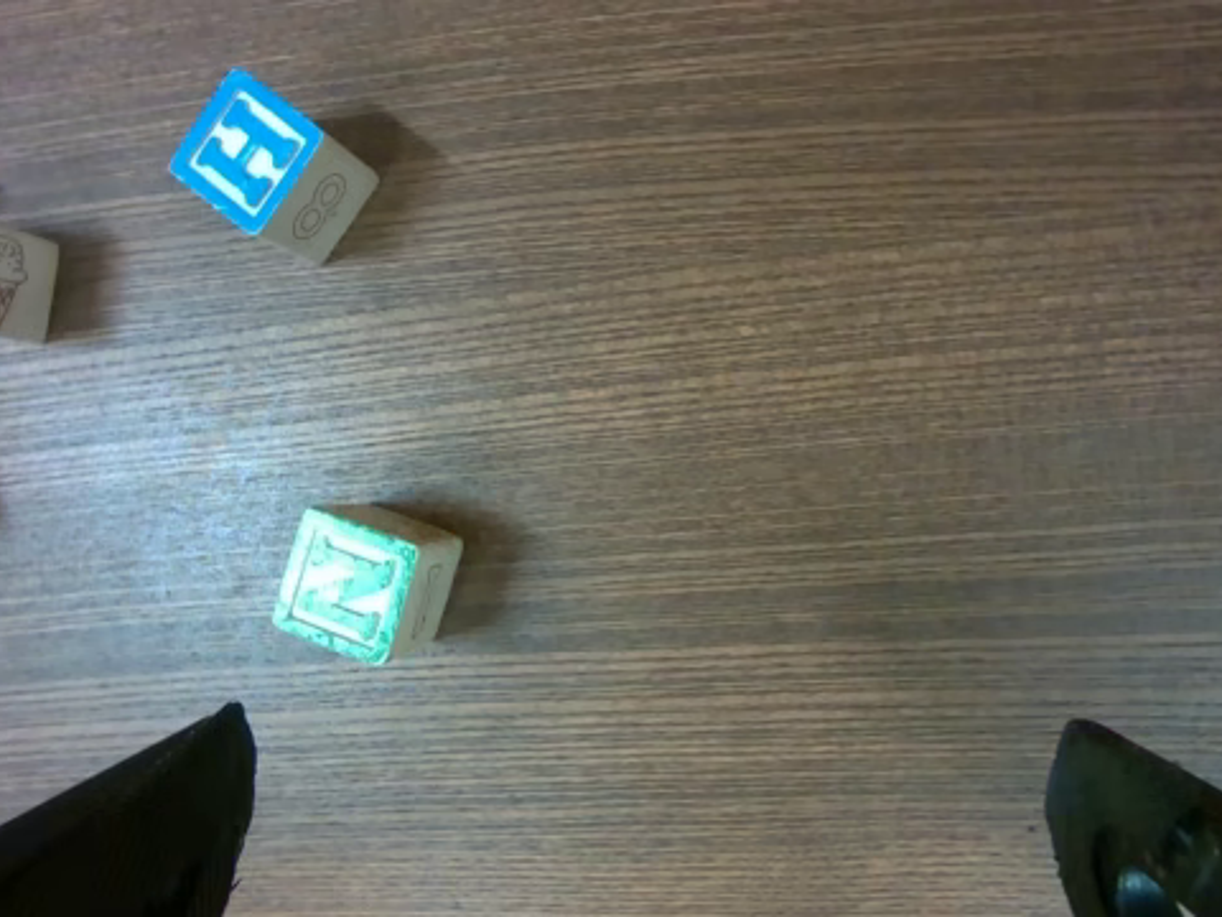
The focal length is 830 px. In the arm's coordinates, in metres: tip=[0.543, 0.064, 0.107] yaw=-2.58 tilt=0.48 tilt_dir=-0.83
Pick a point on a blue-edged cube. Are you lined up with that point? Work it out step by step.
Blue-edged cube: at (260, 161)
Spot straight below the gripper: (696, 616)
Offset right in the picture: about -0.100 m
Offset up in the picture: about 0.108 m
Picture right, in the arm's axes = (cos(yaw), sin(yaw)) = (cos(-2.58), sin(-2.58)) = (-0.846, -0.533)
Picture up, in the arm's axes = (-sin(yaw), cos(yaw)) = (0.533, -0.846)
Move = offset right * picture right + offset up * picture up = -0.100 * (-0.846, -0.533) + 0.108 * (0.533, -0.846) = (0.142, -0.038) m
Goal = tip + move = (0.543, 0.064) + (0.142, -0.038) = (0.685, 0.026) m
Distance to move = sqrt(0.142^2 + (-0.038)^2) = 0.147 m
Lined up (within 0.02 m)? 0.147 >= 0.02, so no
